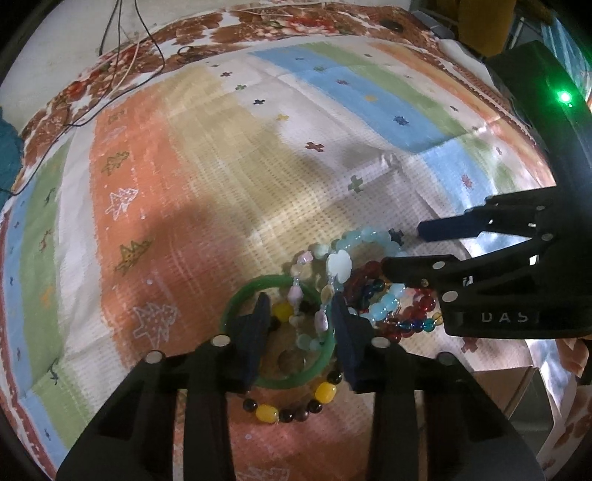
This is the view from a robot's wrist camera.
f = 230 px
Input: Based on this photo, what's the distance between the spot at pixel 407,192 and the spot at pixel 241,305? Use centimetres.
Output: 16.8 cm
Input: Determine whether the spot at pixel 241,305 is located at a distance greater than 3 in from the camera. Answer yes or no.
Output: Yes
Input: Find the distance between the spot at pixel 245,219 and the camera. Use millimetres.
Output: Estimated at 167 mm.
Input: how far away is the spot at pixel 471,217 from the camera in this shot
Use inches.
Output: Estimated at 5.0 in.
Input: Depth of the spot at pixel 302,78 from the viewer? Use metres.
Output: That's 0.272 m.
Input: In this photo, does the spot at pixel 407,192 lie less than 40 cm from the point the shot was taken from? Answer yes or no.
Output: Yes
